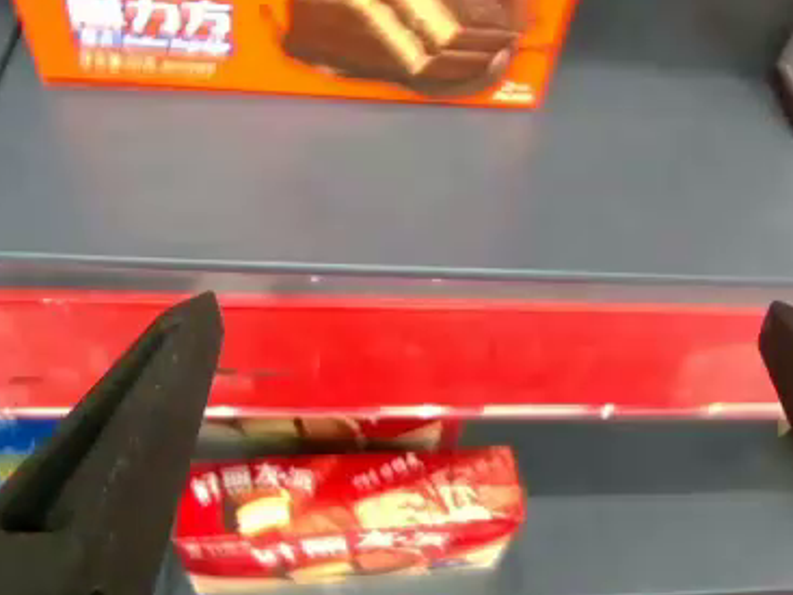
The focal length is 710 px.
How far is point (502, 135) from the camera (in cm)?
25.8
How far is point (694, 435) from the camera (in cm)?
67.0
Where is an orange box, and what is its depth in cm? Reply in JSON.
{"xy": [394, 27], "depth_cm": 23.4}
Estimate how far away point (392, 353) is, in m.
0.216
